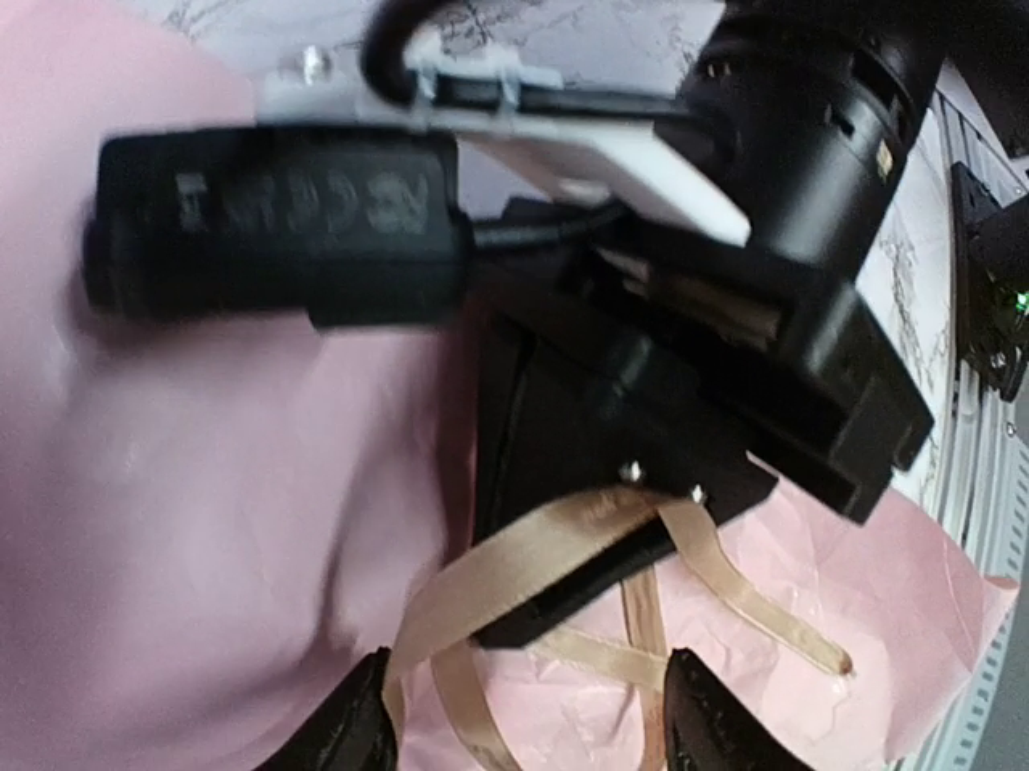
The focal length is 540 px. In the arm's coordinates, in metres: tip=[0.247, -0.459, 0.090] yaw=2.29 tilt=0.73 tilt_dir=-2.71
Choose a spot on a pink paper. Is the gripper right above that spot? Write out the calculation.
Pink paper: at (812, 566)
Where the gripper would land: (499, 648)
Gap right in the picture ≈ 0.108 m
Gap up in the picture ≈ 0.012 m
Picture right, in the arm's axes = (cos(yaw), sin(yaw)) = (cos(2.29), sin(2.29)) = (-0.659, 0.752)
Picture up, in the arm's axes = (-sin(yaw), cos(yaw)) = (-0.752, -0.659)
Move = gap right × picture right + gap up × picture up = 0.108 × (-0.659, 0.752) + 0.012 × (-0.752, -0.659) = (-0.080, 0.073) m
Goal = tip + move = (0.247, -0.459) + (-0.080, 0.073) = (0.167, -0.386) m
Distance to move = √((-0.080)² + 0.073²) = 0.108 m
Lined up (within 0.02 m)? 0.108 ≥ 0.02, so no
